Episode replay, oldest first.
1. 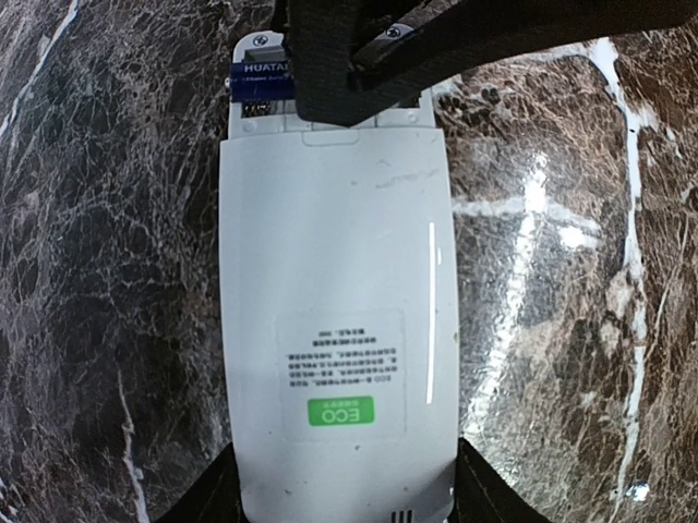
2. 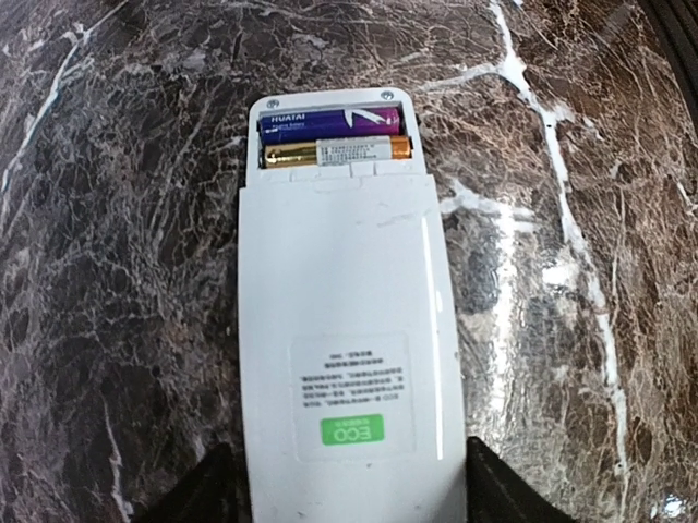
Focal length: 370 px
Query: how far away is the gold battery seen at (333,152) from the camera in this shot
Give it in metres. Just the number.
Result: 0.104
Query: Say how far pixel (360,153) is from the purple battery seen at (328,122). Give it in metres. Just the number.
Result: 0.015
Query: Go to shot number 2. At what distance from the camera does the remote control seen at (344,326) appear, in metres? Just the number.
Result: 0.089
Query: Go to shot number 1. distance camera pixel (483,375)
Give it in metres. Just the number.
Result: 0.095
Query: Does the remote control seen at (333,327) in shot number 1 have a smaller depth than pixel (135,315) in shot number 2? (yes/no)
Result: yes
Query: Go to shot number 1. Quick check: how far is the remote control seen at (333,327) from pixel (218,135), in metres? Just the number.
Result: 0.065
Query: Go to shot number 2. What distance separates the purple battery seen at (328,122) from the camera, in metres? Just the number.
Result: 0.108
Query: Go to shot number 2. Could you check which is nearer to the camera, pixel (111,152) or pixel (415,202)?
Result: pixel (415,202)
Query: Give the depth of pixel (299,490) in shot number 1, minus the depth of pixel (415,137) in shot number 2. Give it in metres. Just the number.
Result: -0.027
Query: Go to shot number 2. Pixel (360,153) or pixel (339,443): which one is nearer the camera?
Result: pixel (339,443)
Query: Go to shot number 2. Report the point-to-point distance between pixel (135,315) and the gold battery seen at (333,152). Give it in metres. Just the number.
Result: 0.081
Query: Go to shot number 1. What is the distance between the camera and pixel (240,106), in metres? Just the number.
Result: 0.086
